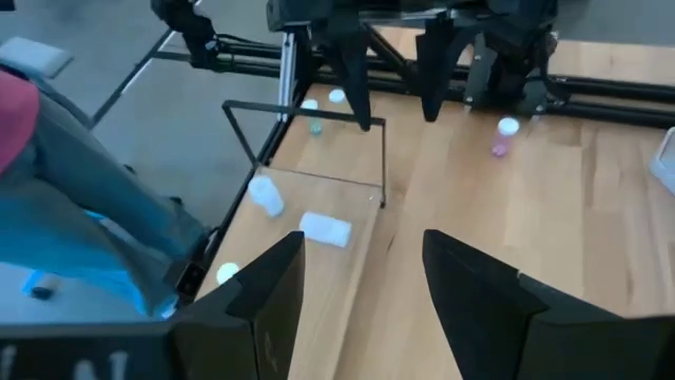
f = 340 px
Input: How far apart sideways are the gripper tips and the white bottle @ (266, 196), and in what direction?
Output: 10.1 cm to the left.
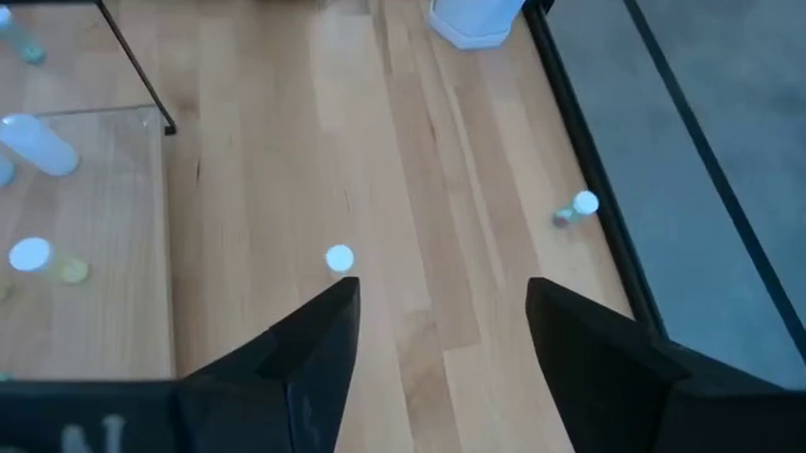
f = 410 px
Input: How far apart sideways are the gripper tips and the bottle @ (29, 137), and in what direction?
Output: 33.4 cm to the left.
